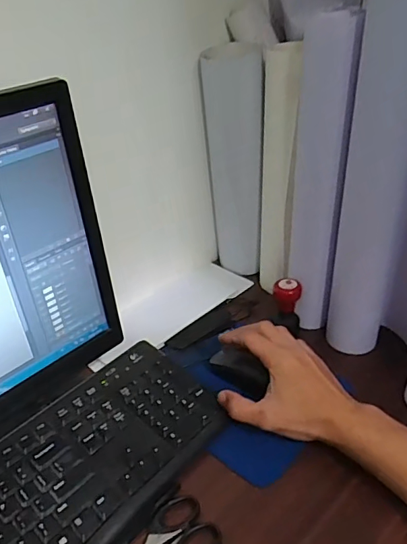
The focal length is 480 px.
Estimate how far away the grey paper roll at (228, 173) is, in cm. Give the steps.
Edges: (231, 42), (230, 270)
True size ≈ 31.9 cm
Size in the image = √((231 − 230)² + (270 − 42)²) = 228 px
Distance from the camera = focal length × true size / size in the image = 480 × 31.9 / 228 = 67.2 cm
